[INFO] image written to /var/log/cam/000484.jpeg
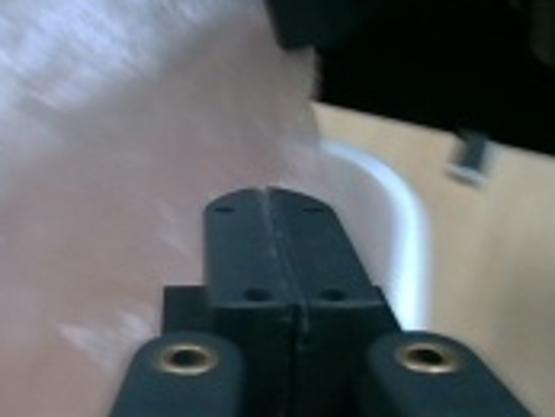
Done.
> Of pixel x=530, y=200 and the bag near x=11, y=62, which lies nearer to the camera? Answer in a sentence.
Comparing how far pixel x=530, y=200 and the bag near x=11, y=62 are from the camera, the nearer is the bag near x=11, y=62.
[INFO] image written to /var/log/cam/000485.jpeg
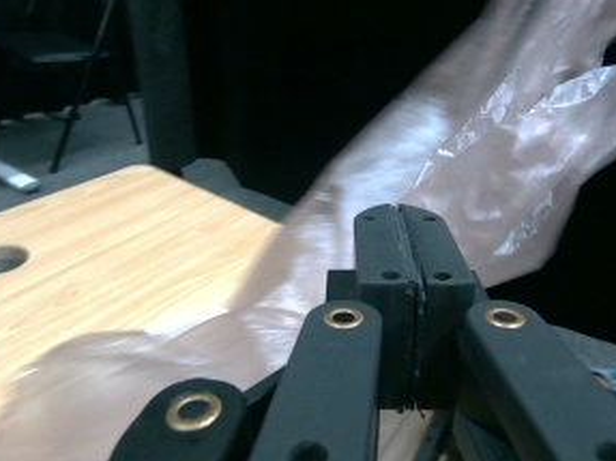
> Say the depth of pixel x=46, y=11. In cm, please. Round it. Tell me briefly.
Pixel x=46, y=11 lies at roughly 208cm from the camera.
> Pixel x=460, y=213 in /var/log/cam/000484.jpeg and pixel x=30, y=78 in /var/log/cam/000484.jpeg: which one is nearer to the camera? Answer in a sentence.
Of pixel x=460, y=213 in /var/log/cam/000484.jpeg and pixel x=30, y=78 in /var/log/cam/000484.jpeg, the shallower in depth is pixel x=30, y=78 in /var/log/cam/000484.jpeg.
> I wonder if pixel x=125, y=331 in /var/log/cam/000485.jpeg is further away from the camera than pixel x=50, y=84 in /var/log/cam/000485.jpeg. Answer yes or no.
No.
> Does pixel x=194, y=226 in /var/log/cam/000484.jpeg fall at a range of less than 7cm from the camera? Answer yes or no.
No.
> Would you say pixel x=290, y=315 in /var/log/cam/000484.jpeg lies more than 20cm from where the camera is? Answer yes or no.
No.
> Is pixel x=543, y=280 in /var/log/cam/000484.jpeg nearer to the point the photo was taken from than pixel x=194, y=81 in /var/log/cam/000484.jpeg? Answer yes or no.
No.
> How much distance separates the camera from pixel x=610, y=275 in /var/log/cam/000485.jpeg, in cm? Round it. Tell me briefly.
The camera depth at pixel x=610, y=275 in /var/log/cam/000485.jpeg is 112cm.
